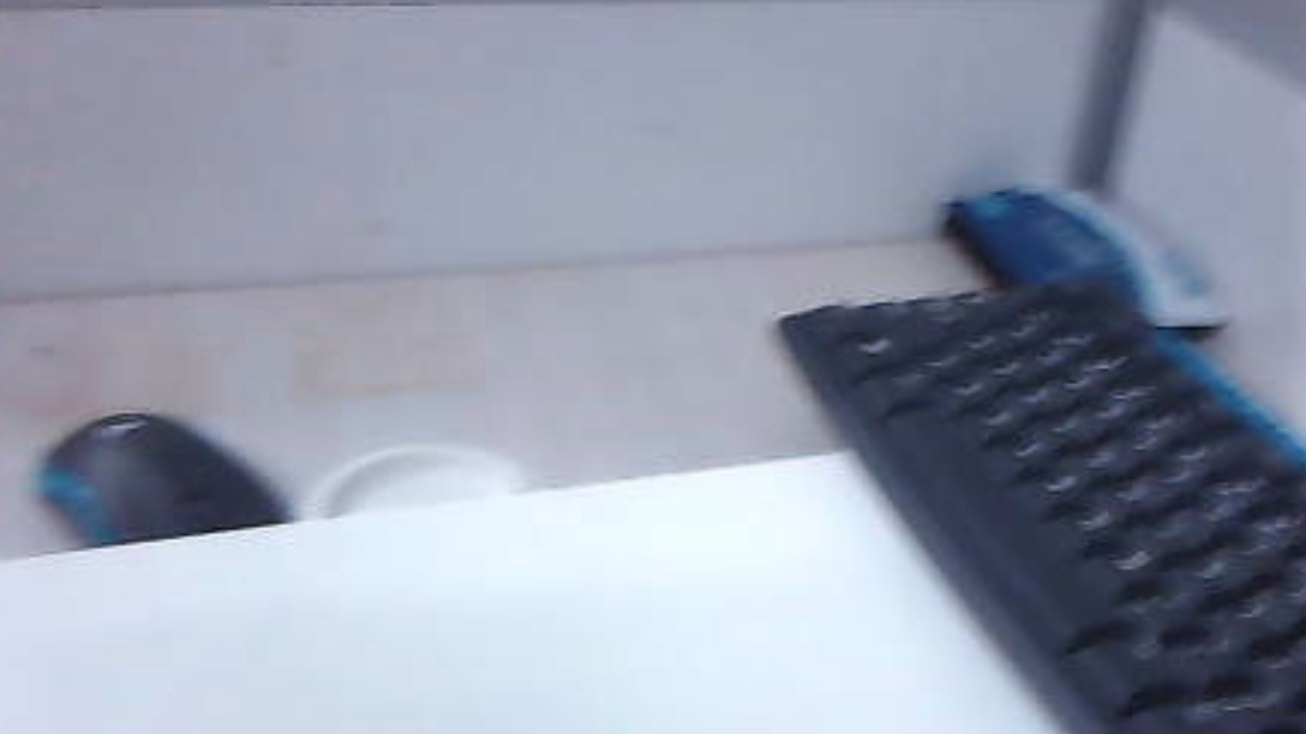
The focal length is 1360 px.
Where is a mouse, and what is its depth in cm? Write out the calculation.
Location: (136, 477)
Edges: (39, 488), (242, 463)
Apparent size = √((242 - 39)² + (488 - 463)²) = 205 px
Actual size ≈ 6.6 cm
Distance from the camera = focal length × actual size / apparent size = 1360 × 6.6 / 205 = 43.8 cm
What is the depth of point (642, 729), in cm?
34.8
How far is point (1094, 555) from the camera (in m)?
0.381
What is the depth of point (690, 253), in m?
0.673
